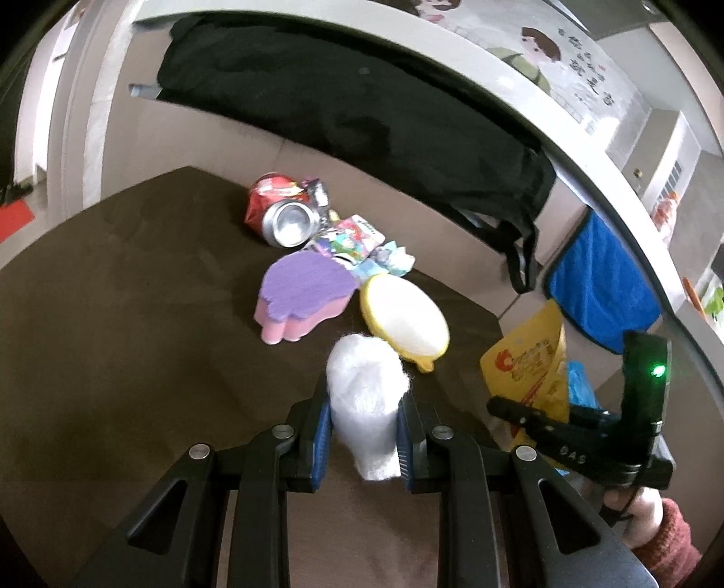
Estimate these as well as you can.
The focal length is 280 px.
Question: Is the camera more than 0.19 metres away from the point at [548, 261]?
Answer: Yes

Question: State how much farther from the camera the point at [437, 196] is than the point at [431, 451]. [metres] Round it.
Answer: 0.28

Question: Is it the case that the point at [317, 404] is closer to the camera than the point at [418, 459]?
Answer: No

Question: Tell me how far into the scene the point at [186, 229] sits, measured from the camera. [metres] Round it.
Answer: 0.25

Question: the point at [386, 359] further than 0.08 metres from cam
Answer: Yes

